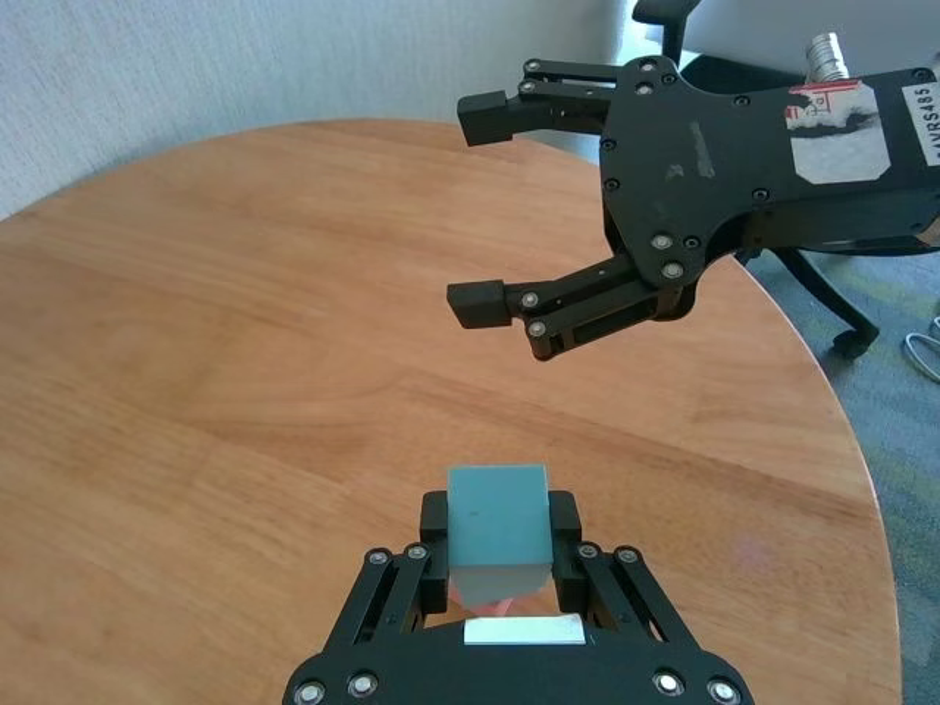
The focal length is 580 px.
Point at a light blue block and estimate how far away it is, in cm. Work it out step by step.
Location: (497, 503)
Edges: (448, 536), (549, 534)
Size in pixels = sqrt((549 - 448)^2 + (536 - 534)^2) = 101 px
Physical size: about 2.8 cm
Distance = focal length * physical size / size in pixels = 580 * 2.8 / 101 = 16.1 cm
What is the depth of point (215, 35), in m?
0.487
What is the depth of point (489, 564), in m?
0.154
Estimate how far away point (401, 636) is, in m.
0.115
